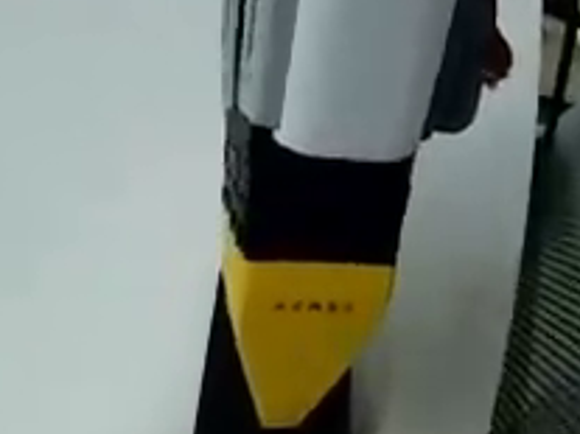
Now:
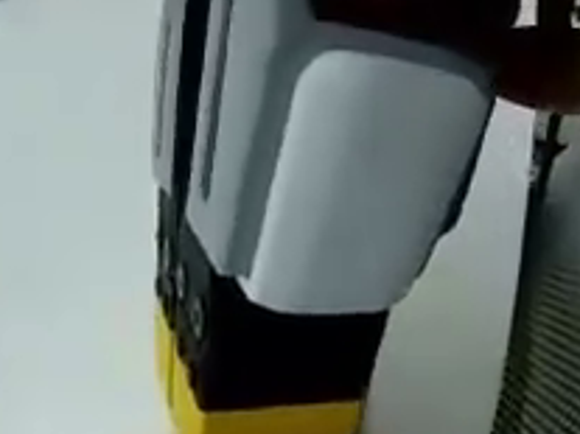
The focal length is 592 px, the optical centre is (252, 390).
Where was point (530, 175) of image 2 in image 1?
[536, 131]
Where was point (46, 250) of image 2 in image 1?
[50, 208]
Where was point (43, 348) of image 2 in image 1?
[50, 306]
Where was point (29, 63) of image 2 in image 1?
[28, 22]
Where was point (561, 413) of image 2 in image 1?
[568, 370]
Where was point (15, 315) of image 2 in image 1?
[21, 273]
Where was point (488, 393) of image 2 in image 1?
[496, 349]
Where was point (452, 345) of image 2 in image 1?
[459, 301]
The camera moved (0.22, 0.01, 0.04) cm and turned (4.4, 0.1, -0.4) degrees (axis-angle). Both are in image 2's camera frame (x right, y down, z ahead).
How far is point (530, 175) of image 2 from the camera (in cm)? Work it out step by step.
Match in image 1: (536, 131)
Lens distortion: too large to triangulate
Estimated depth: about 23.0 cm
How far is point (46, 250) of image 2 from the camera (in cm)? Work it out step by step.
Match in image 1: (50, 208)
Lens distortion: too large to triangulate
Estimated depth: about 20.2 cm
